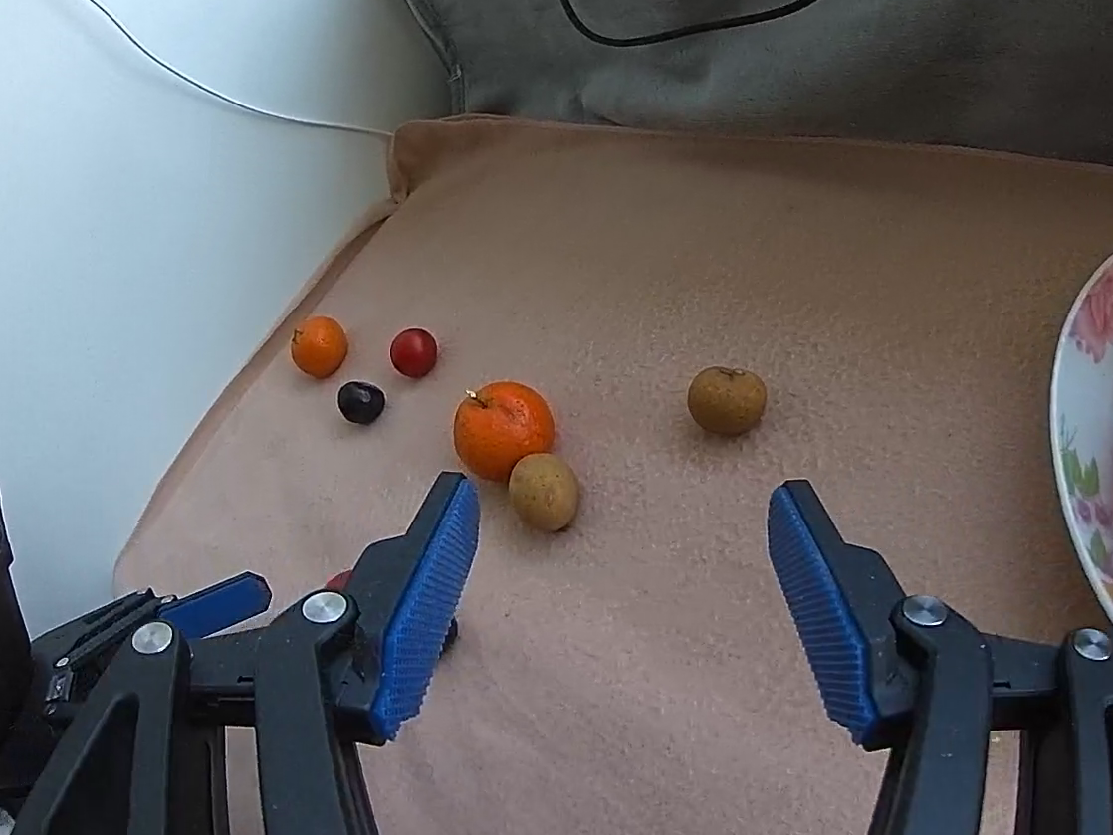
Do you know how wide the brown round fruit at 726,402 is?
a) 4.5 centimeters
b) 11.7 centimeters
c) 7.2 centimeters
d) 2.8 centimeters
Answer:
d)
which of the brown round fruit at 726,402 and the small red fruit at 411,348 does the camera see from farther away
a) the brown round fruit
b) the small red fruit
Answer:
b)
